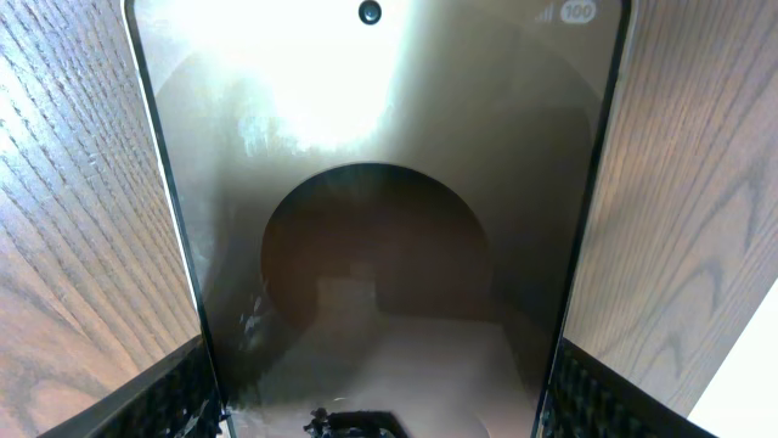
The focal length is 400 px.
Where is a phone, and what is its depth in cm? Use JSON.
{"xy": [382, 128], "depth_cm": 6.9}
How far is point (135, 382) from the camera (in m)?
0.070
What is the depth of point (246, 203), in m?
0.074
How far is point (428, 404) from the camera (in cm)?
9.3
